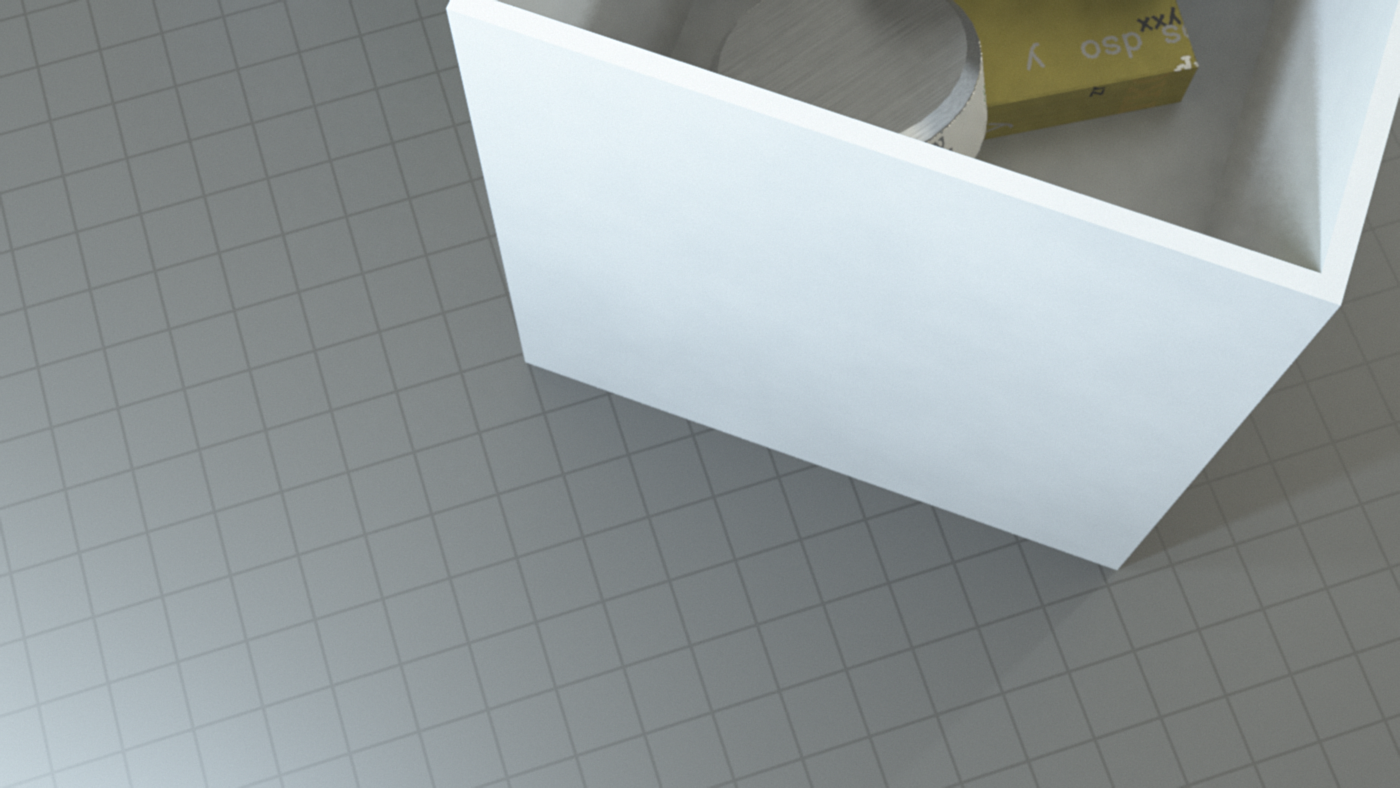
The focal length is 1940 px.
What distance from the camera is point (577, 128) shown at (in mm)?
454

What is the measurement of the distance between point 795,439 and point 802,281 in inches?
4.82

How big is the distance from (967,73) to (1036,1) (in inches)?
2.97

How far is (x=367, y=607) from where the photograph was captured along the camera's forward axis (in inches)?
23.69

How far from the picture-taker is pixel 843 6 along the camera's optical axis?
1.994 ft

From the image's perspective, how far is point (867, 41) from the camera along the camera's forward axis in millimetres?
597

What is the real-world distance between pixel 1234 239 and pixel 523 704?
253 mm

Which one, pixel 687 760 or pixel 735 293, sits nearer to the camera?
pixel 735 293

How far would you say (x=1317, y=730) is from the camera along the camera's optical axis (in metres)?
0.591

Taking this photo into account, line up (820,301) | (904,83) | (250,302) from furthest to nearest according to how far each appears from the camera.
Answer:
(250,302) > (904,83) > (820,301)

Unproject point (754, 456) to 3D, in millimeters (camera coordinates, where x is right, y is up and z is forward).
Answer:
(17, -20, 619)

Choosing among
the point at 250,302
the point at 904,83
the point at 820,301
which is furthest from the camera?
the point at 250,302

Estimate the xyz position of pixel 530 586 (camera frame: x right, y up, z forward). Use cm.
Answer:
(-5.3, -6.0, 60.4)

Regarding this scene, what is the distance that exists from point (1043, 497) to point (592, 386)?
0.151 meters

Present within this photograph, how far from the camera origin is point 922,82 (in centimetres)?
58.2

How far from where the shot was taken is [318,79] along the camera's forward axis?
2.176 ft

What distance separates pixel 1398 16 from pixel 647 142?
0.168 meters

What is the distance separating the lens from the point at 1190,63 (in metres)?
0.635

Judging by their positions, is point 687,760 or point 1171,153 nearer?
point 687,760

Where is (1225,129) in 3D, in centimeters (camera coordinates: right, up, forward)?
(17.8, 9.0, 65.6)

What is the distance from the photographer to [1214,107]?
25.94 inches

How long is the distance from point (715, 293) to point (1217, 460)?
19.7 cm

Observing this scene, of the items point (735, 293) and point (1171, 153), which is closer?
point (735, 293)
